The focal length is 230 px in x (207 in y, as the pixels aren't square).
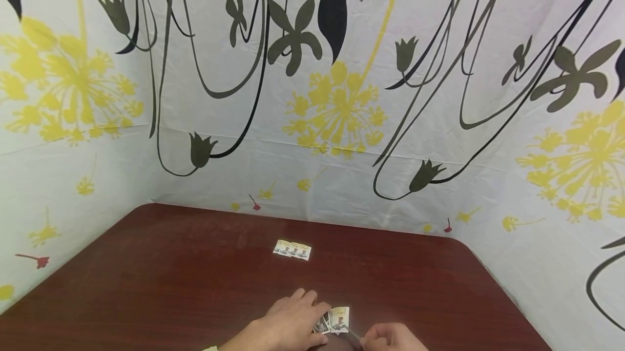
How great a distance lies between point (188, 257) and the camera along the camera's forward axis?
54.3 cm

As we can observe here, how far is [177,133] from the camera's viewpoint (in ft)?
1.916

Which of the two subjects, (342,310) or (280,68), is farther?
(280,68)

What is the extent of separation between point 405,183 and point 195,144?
566 millimetres

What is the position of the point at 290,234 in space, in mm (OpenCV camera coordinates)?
(-48, 186, 660)

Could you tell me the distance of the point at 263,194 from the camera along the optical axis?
2.214 ft

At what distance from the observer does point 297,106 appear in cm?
53.5

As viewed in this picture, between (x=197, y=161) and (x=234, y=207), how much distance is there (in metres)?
0.187

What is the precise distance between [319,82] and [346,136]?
0.511ft

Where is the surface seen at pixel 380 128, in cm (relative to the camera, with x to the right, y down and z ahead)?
(17.9, -12.5, 57.0)

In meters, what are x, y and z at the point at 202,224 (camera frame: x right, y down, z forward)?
(-0.290, 0.154, 0.648)

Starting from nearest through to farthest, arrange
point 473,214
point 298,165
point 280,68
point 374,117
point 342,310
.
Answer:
point 342,310, point 280,68, point 374,117, point 298,165, point 473,214

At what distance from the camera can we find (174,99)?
21.40 inches

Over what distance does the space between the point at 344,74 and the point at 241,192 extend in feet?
1.433

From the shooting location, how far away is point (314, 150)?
0.593m

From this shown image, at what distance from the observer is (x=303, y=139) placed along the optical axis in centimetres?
57.7

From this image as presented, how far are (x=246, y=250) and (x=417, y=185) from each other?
49.7 cm

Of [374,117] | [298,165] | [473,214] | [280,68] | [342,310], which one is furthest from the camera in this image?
[473,214]

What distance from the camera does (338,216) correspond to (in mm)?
713

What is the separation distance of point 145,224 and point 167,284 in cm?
23.4

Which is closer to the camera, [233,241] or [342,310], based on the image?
[342,310]

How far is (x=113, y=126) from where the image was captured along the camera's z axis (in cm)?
53.8

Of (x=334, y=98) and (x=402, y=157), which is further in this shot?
(x=402, y=157)
